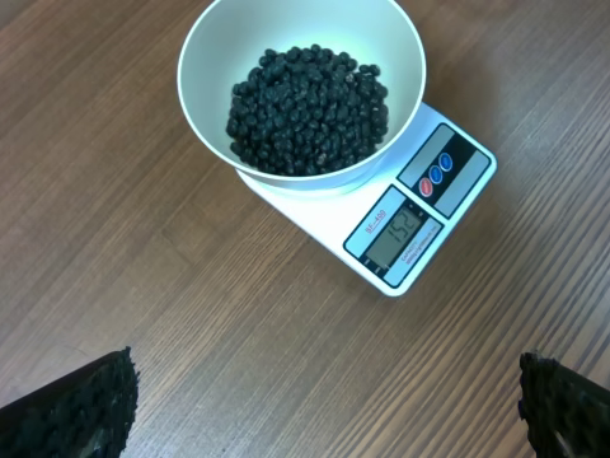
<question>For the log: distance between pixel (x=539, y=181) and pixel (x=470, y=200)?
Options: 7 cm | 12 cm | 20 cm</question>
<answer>7 cm</answer>
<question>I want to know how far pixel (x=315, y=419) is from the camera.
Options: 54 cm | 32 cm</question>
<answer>32 cm</answer>
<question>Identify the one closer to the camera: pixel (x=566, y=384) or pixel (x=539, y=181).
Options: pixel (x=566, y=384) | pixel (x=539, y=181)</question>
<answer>pixel (x=566, y=384)</answer>
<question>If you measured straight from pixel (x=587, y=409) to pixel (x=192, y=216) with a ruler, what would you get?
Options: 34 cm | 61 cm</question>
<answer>34 cm</answer>
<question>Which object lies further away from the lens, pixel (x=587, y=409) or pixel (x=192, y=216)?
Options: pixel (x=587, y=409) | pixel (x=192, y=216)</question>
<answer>pixel (x=192, y=216)</answer>
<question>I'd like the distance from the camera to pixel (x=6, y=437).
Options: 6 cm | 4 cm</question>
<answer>6 cm</answer>
